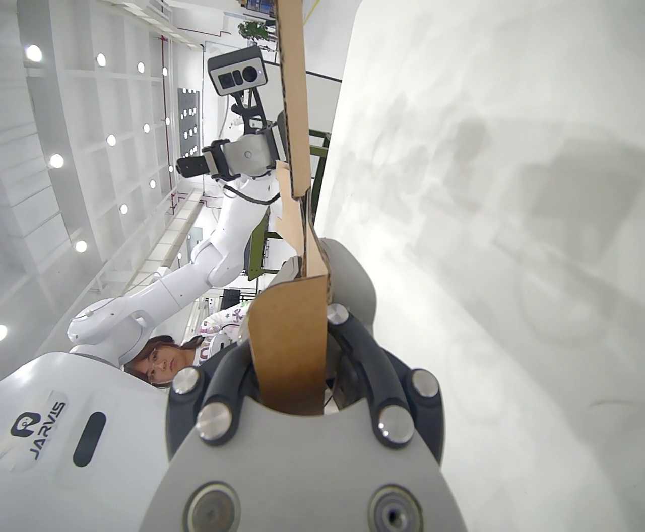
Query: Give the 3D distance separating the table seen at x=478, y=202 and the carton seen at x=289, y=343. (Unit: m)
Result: The distance from the table seen at x=478, y=202 to the carton seen at x=289, y=343 is 0.214 m.
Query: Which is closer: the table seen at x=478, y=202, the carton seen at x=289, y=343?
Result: The table seen at x=478, y=202 and the carton seen at x=289, y=343 differ in depth, and the closer of them is the carton.
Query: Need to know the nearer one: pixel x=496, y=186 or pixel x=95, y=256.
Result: Of pixel x=496, y=186 and pixel x=95, y=256, the lower depth value goes to pixel x=496, y=186.
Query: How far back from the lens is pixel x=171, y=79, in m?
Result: The estimated depth of pixel x=171, y=79 from the camera is 5.787 m.
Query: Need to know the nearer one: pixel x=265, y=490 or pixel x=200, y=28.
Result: For pixel x=265, y=490 versus pixel x=200, y=28, closer to the camera is pixel x=265, y=490.
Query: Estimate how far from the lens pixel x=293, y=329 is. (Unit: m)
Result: From the look of it, pixel x=293, y=329 is 0.071 m from the camera.
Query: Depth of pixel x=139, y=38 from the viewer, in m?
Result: Pixel x=139, y=38 is at a depth of 4.815 m.
